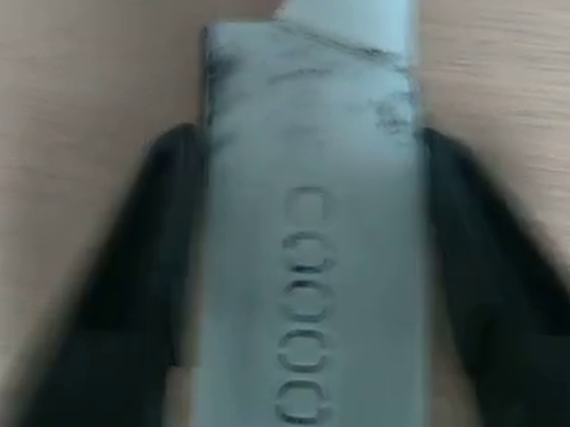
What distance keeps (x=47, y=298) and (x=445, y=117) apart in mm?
110

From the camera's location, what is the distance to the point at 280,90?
0.405 ft

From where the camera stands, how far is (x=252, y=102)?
123 mm

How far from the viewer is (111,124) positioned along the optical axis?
154 mm

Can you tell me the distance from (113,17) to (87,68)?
0.016m

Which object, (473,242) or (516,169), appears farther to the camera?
(516,169)

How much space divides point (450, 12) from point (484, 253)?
3.70 inches

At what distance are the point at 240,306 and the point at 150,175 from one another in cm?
2.9

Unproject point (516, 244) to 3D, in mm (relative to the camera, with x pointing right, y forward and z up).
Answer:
(37, 101, -5)

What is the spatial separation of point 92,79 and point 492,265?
0.361 feet

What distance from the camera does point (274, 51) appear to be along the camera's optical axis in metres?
0.125

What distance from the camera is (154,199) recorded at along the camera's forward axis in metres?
0.107

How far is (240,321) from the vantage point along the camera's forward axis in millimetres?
113

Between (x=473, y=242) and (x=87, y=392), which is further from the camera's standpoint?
(x=473, y=242)

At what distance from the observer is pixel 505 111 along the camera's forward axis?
164mm

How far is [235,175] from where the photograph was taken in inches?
4.71

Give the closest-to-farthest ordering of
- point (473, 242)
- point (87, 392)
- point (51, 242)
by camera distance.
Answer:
1. point (87, 392)
2. point (473, 242)
3. point (51, 242)

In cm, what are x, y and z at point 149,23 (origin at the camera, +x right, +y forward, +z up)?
(-3.6, 15.9, 5.1)

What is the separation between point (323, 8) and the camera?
128 mm

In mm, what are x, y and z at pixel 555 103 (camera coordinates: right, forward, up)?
(73, 166, 30)

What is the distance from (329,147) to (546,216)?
0.073 meters

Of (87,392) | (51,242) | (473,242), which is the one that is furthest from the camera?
(51,242)
